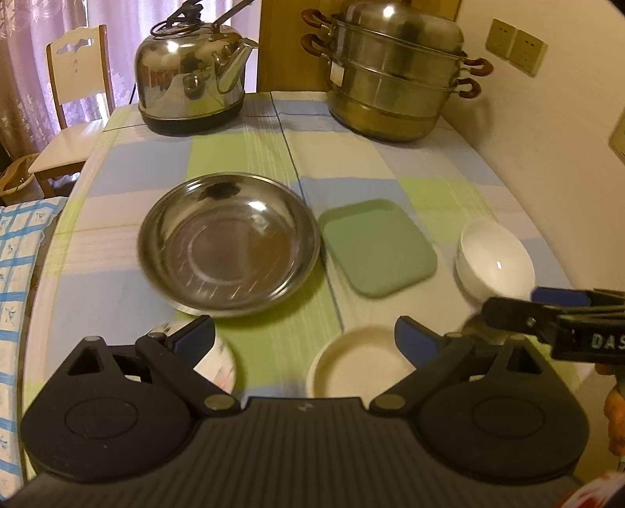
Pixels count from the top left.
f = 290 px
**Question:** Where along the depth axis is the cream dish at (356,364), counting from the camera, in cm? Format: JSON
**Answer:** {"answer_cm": 27.7}

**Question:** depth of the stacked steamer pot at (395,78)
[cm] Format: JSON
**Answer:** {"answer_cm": 42.9}

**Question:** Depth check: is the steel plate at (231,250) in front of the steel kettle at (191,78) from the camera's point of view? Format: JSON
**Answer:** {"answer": true}

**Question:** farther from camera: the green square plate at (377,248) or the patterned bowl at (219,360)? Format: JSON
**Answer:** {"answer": "green square plate"}

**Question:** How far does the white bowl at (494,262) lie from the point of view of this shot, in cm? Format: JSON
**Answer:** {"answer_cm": 33.6}

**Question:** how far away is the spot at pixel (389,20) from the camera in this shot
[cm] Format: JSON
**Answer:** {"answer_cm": 36.3}

